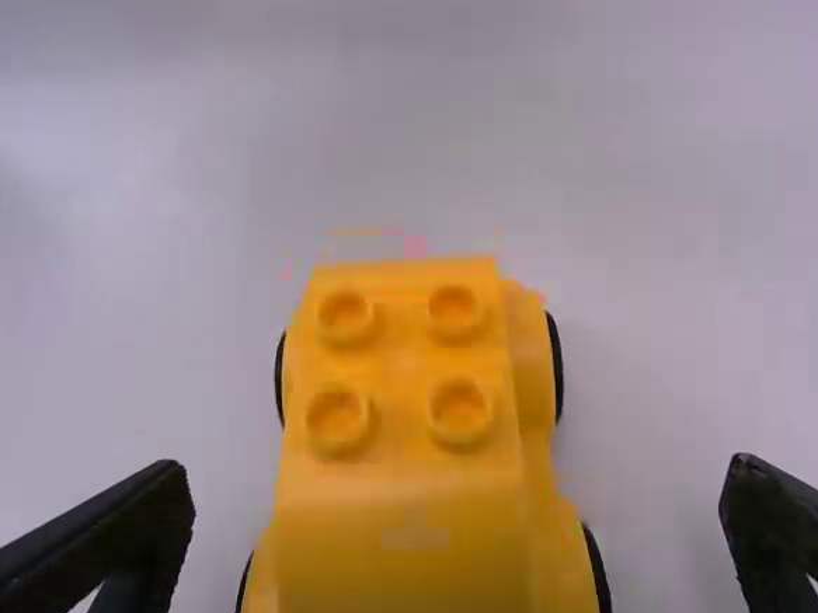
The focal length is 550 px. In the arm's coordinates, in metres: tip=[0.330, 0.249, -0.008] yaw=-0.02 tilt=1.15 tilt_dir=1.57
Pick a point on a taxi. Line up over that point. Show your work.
Taxi: at (409, 465)
Spot straight below the gripper: (454, 488)
Gap right in the picture ≈ -0.005 m
Gap up in the picture ≈ -0.004 m
Picture right, in the arm's axes = (cos(yaw), sin(yaw)) = (cos(-0.02), sin(-0.02)) = (1.000, -0.020)
Picture up, in the arm's axes = (-sin(yaw), cos(yaw)) = (0.020, 1.000)
Move = gap right · picture right + gap up · picture up = -0.005 · (1.000, -0.020) + (-0.004) · (0.020, 1.000) = (-0.005, -0.004) m
Target = tip + move = (0.330, 0.249) + (-0.005, -0.004) = (0.325, 0.245) m
Length of the move = √((-0.005)² + (-0.004)²) = 0.006 m
Already lined up (within 0.02 m)? 0.006 < 0.02, so yes
